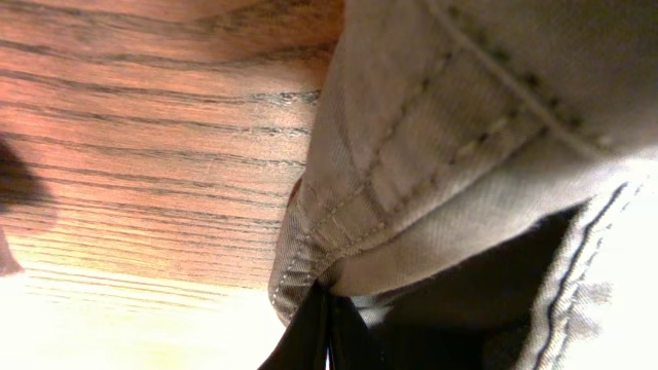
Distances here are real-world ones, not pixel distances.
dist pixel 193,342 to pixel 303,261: 0.111 m
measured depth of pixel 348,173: 0.069 m
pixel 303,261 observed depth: 0.088 m
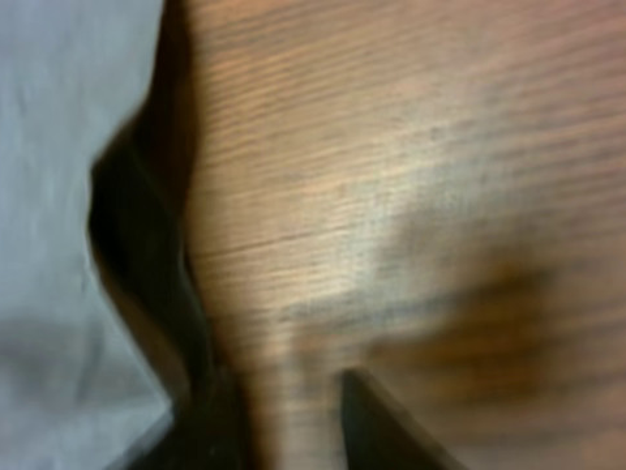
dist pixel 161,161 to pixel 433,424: 0.118 m
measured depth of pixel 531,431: 0.111 m
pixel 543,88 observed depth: 0.113 m
